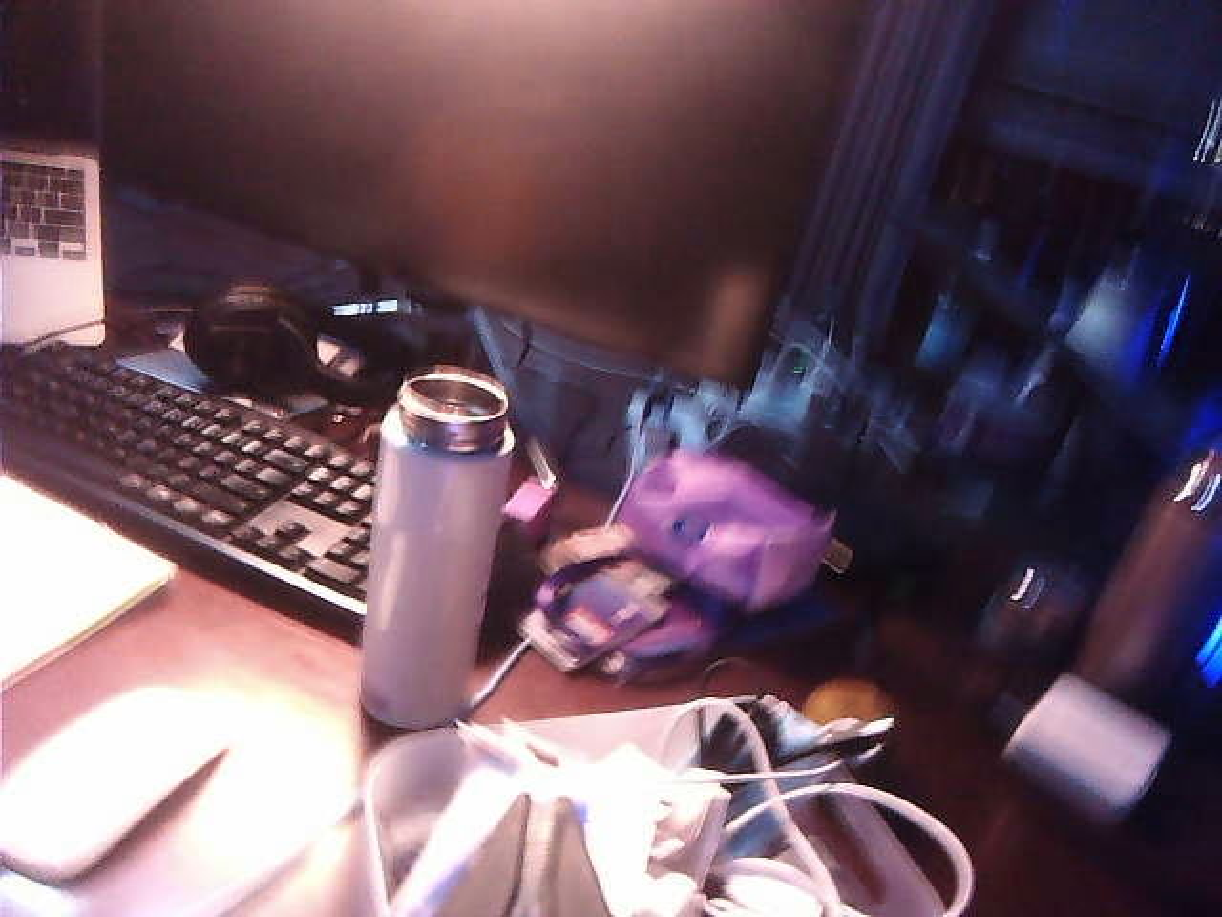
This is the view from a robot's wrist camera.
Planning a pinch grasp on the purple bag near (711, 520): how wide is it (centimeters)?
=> 10.0
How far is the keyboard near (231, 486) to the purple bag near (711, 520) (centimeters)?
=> 35.0
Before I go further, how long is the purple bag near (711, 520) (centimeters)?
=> 15.0
